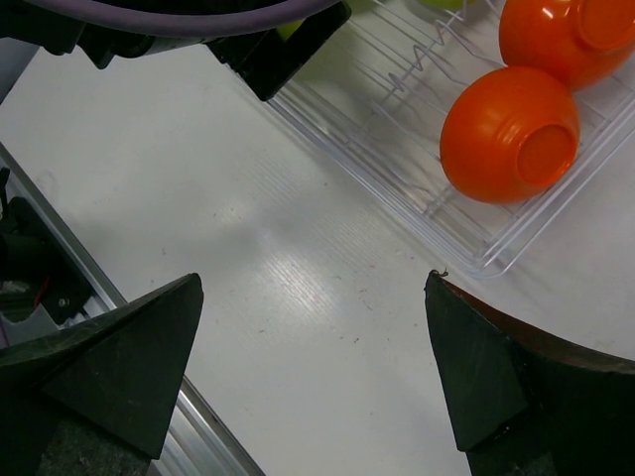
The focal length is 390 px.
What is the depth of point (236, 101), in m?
0.48
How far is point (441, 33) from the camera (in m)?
0.41
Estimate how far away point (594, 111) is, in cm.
36.1
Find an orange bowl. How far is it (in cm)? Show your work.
Pixel: (510, 136)
Edge pixels: (480, 78), (537, 192)
Span in pixels = √((537 - 480)² + (192 - 78)²) = 127 px
True span ≈ 9.8 cm
Depth = focal length · true span / span in pixels = 390 · 9.8 / 127 = 30.1 cm
